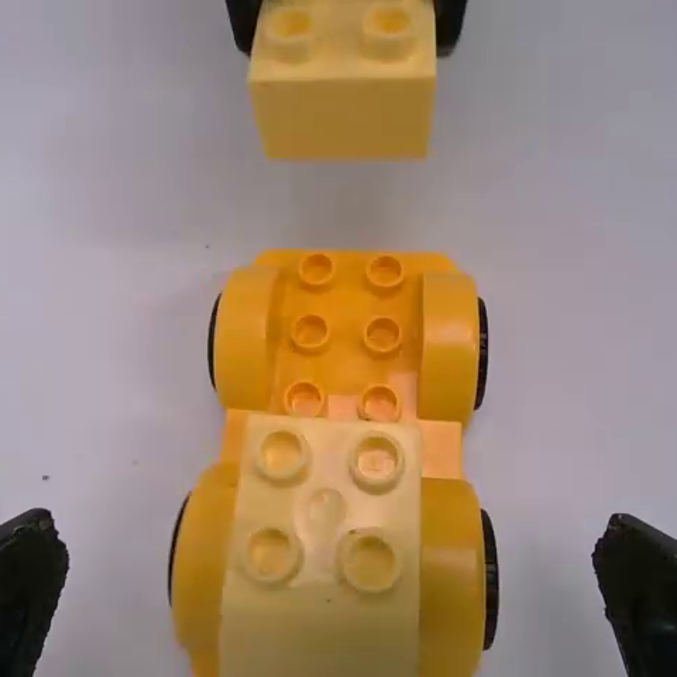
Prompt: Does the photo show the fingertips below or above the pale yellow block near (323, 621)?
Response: above

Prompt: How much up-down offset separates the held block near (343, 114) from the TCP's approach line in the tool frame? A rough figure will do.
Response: up 7 cm

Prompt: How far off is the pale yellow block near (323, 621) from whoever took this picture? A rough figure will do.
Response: 9 cm

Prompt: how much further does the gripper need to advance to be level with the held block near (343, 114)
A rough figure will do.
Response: 3 cm

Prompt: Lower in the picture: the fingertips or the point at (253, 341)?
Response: the fingertips

